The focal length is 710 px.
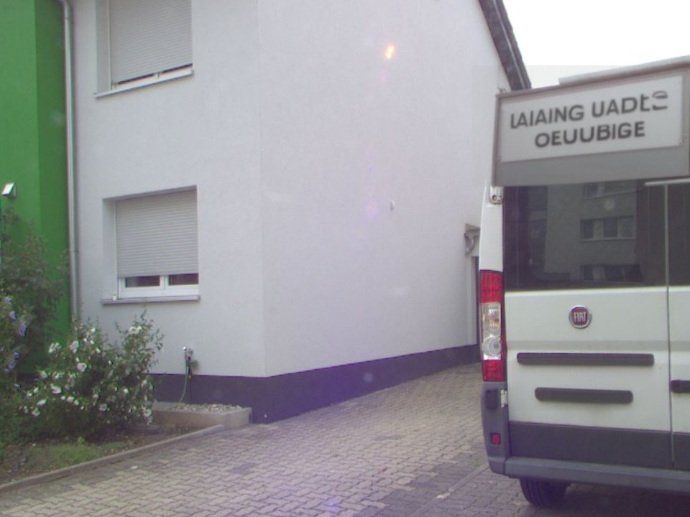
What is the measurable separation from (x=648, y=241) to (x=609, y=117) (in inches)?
27.0

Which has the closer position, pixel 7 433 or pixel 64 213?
pixel 7 433

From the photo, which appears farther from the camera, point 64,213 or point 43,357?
point 64,213

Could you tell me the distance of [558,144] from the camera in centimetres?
389

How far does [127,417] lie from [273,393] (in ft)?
5.42

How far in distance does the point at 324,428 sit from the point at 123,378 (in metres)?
2.18

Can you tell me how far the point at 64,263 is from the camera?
945 cm

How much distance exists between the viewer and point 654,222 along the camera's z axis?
354cm

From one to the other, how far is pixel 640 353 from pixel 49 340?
639 centimetres

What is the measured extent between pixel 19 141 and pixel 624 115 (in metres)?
8.27

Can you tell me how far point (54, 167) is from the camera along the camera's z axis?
944 centimetres

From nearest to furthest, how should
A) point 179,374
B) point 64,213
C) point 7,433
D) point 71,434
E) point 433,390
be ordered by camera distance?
point 7,433
point 71,434
point 179,374
point 64,213
point 433,390

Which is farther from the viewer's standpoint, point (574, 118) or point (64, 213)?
point (64, 213)

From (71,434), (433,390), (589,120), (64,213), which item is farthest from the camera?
(433,390)

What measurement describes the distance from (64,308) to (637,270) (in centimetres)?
790

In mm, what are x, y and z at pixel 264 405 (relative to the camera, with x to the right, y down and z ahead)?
(-915, 1606, 7915)

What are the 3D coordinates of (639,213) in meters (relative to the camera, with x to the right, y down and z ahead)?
(1.50, -0.22, 3.63)

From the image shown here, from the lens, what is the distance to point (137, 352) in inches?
289

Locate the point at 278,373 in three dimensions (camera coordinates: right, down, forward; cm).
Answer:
(-78, 130, 813)

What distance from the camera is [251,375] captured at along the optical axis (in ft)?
26.4

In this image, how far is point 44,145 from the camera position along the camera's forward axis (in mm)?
9345

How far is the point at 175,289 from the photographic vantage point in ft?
29.8

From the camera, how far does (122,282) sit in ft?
31.3
